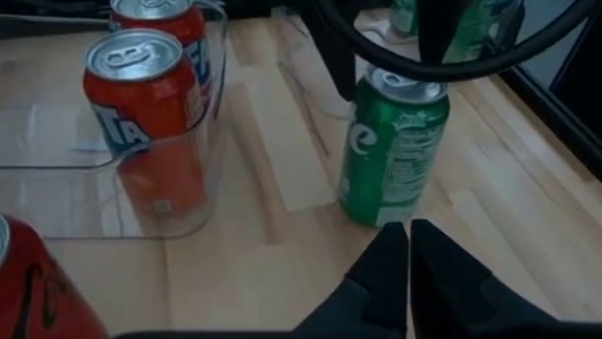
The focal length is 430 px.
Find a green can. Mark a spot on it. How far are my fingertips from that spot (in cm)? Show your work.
Where the fingertips would meet: pixel (397, 239), depth ~ 10.9 cm
Green can: pixel (401, 106), depth ~ 25.9 cm
Ahead = object depth - fingertip depth = 25.9 - 10.9 = 15.0 cm
Right of the fingertips ~ 1.7 cm
Down from the fingertips ~ -5.4 cm
Distance = sqrt(ahead**2 + right**2 + down**2) = sqrt(15.0**2 + 1.7**2 + (-5.4)**2) = 16.0 cm
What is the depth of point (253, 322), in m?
0.284
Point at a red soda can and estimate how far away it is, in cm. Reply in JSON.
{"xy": [140, 86], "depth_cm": 24.5}
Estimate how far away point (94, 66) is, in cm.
24.7
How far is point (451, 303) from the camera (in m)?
0.064
